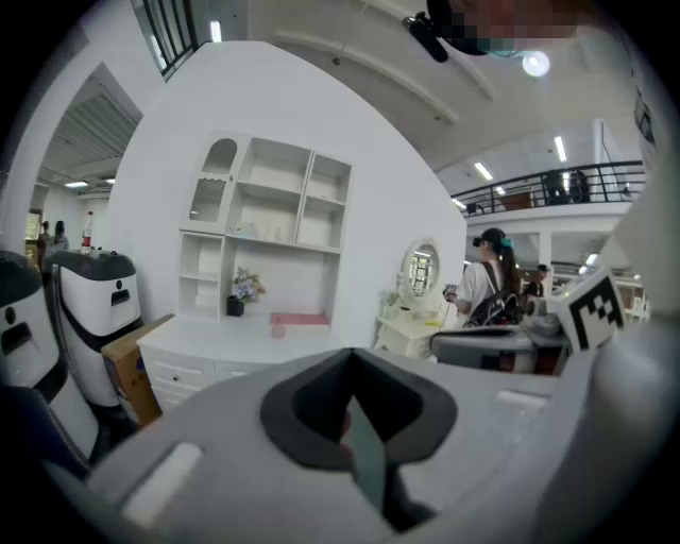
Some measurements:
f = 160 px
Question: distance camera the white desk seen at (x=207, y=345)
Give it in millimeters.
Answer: 599

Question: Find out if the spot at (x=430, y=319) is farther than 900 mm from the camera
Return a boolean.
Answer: true

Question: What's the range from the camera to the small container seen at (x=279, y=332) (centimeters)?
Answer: 86.9

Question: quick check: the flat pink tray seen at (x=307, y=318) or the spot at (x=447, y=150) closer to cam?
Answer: flat pink tray seen at (x=307, y=318)

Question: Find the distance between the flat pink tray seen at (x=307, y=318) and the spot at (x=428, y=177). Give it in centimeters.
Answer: 200.9

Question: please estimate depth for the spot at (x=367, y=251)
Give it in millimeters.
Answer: 1402

